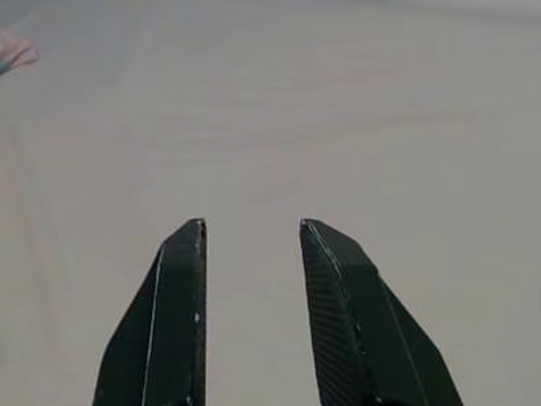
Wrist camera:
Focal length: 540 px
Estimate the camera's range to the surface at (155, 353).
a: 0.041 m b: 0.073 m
b: 0.073 m
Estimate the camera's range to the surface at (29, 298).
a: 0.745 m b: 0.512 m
b: 0.512 m
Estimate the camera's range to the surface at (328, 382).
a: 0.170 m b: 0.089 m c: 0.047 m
b: 0.089 m
